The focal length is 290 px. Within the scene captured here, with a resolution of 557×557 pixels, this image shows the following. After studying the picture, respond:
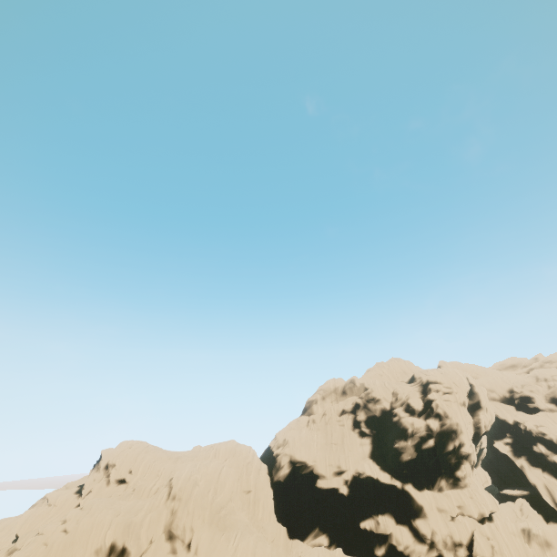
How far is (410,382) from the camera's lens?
60910mm

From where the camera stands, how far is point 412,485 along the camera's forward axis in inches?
1770

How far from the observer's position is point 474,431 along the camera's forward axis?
5057 cm

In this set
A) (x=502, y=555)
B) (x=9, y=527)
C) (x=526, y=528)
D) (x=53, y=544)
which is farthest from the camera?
(x=9, y=527)

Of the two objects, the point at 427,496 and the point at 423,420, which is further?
the point at 423,420

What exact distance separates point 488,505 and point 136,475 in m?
52.4

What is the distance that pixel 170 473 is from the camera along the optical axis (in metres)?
44.9

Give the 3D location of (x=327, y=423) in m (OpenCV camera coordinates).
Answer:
(10.04, 30.57, 59.95)

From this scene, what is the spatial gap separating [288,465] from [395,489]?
18161 millimetres

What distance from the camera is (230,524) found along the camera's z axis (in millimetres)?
38435

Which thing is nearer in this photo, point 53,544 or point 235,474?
point 53,544

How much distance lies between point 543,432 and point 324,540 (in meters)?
45.4

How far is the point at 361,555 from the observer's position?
42.8 m

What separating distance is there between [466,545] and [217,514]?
33018mm

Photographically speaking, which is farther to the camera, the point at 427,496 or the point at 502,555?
the point at 427,496

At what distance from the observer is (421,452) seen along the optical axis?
46786 millimetres

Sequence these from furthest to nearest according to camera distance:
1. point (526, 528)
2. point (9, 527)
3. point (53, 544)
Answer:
point (9, 527) > point (526, 528) > point (53, 544)

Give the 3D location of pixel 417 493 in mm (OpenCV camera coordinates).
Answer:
(20992, 32996, 43897)

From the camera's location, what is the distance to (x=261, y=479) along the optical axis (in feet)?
166

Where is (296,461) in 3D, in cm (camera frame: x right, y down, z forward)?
(320, 3384, 5259)

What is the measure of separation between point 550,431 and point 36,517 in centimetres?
8681

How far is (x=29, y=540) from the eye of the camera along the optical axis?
33028 mm

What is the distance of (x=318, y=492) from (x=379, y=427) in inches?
640
